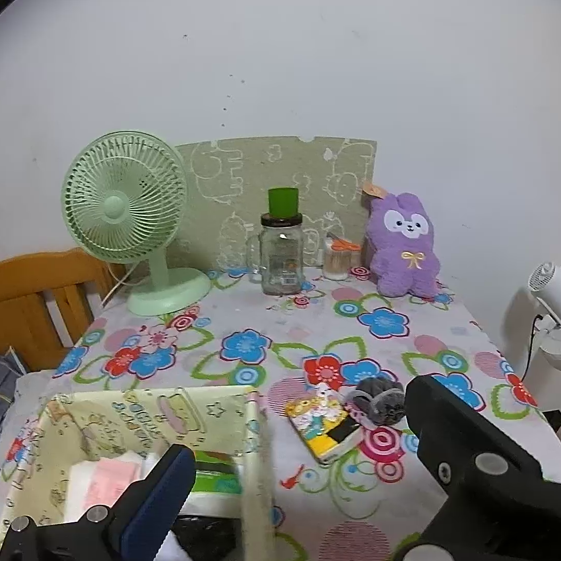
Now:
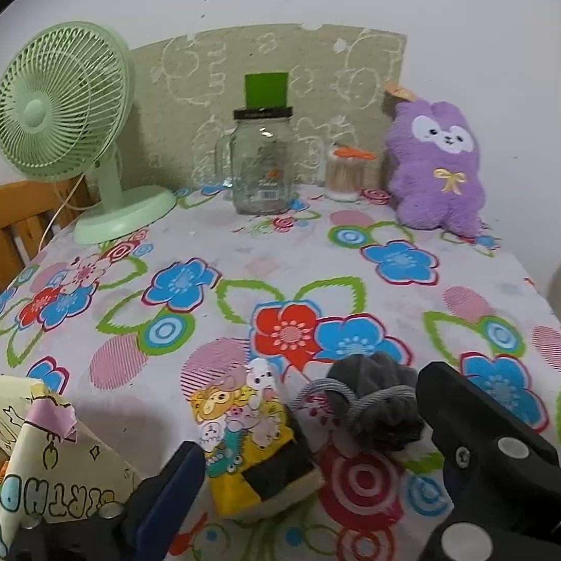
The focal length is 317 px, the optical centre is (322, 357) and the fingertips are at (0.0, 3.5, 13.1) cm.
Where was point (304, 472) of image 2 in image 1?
[355, 430]
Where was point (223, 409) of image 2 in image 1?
[308, 408]
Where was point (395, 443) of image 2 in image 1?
[395, 416]
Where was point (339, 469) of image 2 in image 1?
[369, 434]
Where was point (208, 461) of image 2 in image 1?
[304, 433]
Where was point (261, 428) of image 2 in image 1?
[330, 413]
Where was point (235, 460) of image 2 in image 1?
[321, 429]
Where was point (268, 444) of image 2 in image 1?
[336, 419]
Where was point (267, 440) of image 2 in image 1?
[335, 418]
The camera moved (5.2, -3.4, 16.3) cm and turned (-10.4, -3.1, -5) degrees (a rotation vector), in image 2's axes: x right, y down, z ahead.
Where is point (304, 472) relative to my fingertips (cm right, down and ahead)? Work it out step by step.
Same point in image 1: (355, 430)
Lens distortion: small
Corrected for the turn = (355, 430) rotated by (10.4, 3.1, 5) degrees = (368, 375)
Shift in y = 375 - 472 = -97 px
Pixels from centre = 375 - 357 = 18 px
Depth = (focal length × move down - pixels from centre × move ahead) / shift = (317 × (-3.4) - 18 × 16.3) / (-97) = (-1077.8 - 293.4) / (-97) = -1371.2 / (-97) = 14.1 cm
Right of the camera ≈ -0.8 cm
Down from the camera ≈ 5.3 cm
From the fingertips = (right, down, depth) - fingertips = (-0.8, 5.3, 14.1) - (0.0, 3.5, 13.1) = (-0.8, 1.8, 1.0) cm
Between the fingers? no
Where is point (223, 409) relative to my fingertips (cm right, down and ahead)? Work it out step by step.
Same point in image 1: (308, 408)
Lens distortion: small
Corrected for the turn = (308, 408) rotated by (10.4, 3.1, 5) degrees = (323, 349)
Shift in x = 323 - 223 = 100 px
Pixels from centre = 323 - 322 = 1 px
Depth = (focal length × move right - pixels from centre × move ahead) / shift = (317 × 5.2 - 1 × 16.3) / 100 = (1648.4 - 16.3) / 100 = 1632.1 / 100 = 16.3 cm
Right of the camera ≈ -5.3 cm
Down from the camera ≈ 2.8 cm
From the fingertips = (right, down, depth) - fingertips = (-5.3, 2.8, 16.3) - (0.0, 3.5, 13.1) = (-5.3, -0.7, 3.2) cm
Between the fingers? no
